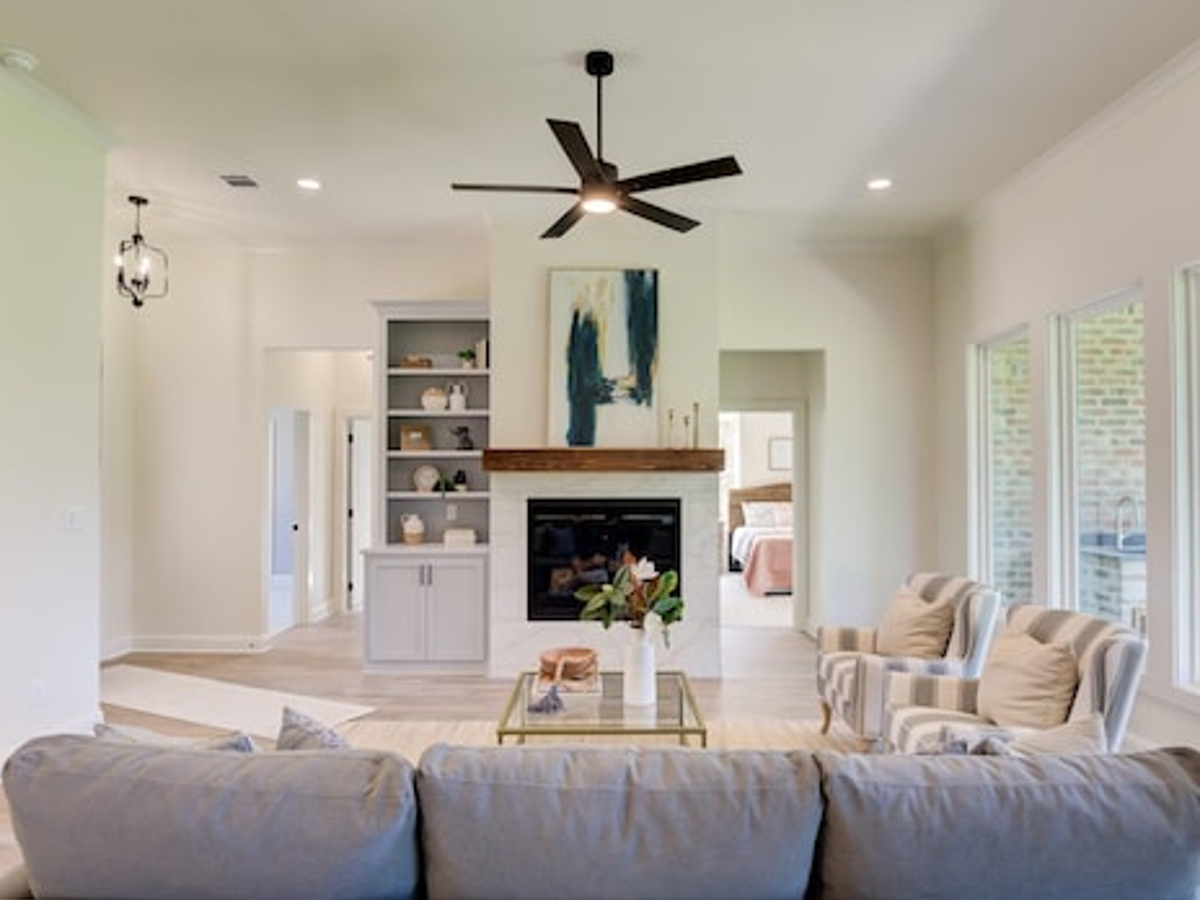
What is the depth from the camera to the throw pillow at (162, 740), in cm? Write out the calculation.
Edge pixels: (92, 730), (256, 744)
True span parallel to the image plane ≈ 30.8 cm
Span in pixels = √((256 - 92)² + (744 - 730)²) = 165 px
Focal length ≈ 830 px
Depth = focal length × true span / span in pixels = 830 × 30.8 / 165 = 154.9 cm
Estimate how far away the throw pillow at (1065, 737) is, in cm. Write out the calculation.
Edge pixels: (1012, 747), (1105, 731)
True span parallel to the image plane ≈ 22.4 cm
Span in pixels = √((1105 - 1012)² + (747 - 731)²) = 94 px
Depth = focal length × true span / span in pixels = 830 × 22.4 / 94 = 197.8 cm
